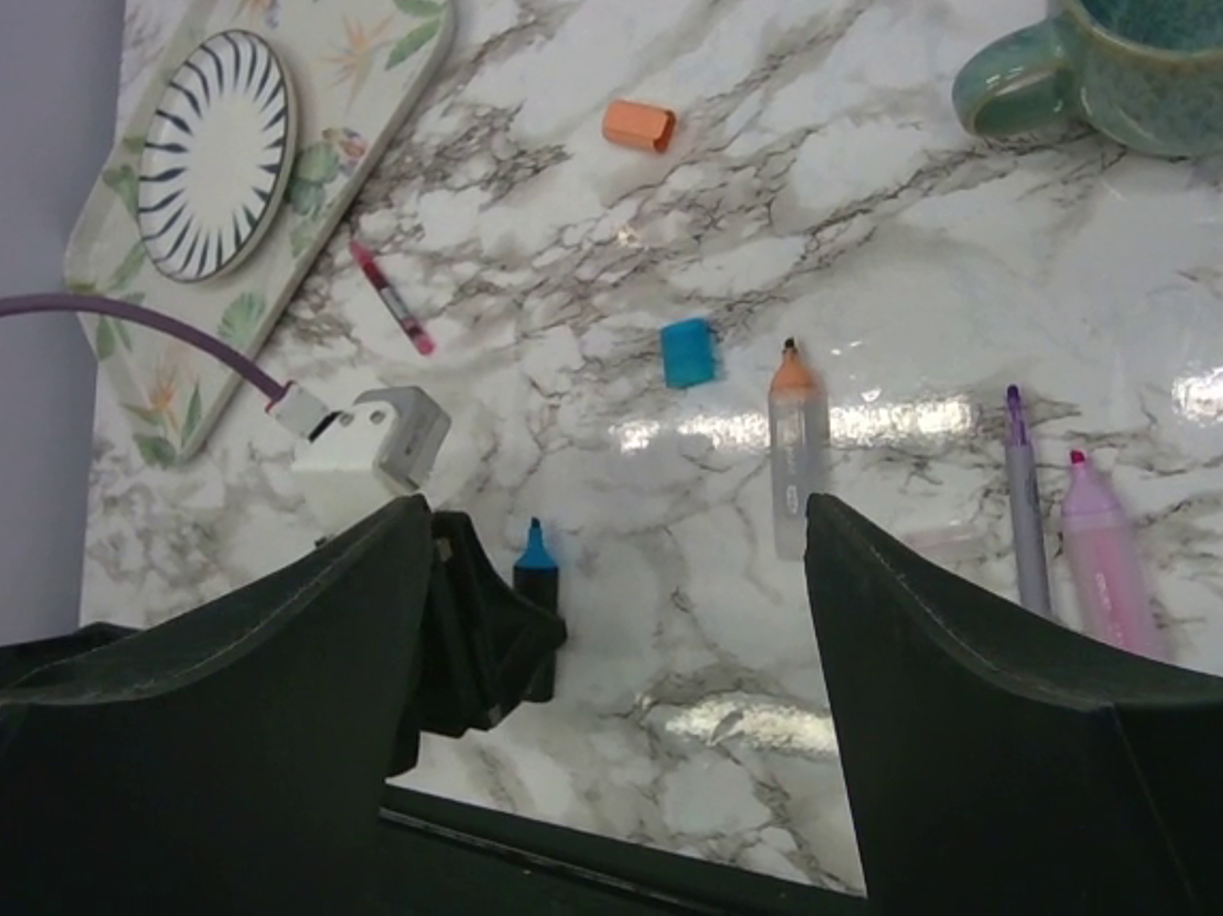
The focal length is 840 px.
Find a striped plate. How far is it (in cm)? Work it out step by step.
Pixel: (223, 131)
Edge pixels: (186, 280), (248, 32)
Span in the image = sqrt((248 - 186)**2 + (280 - 32)**2) = 256 px
Physical span ~ 20.1 cm
Depth = focal length * physical span / span in the image = 840 * 20.1 / 256 = 66.0 cm
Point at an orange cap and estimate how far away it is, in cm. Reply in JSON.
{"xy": [645, 127], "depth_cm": 44.6}
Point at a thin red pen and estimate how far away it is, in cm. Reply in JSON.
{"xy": [417, 334], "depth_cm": 53.9}
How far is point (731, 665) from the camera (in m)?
0.406
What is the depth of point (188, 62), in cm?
68.7
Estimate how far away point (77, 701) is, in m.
0.063
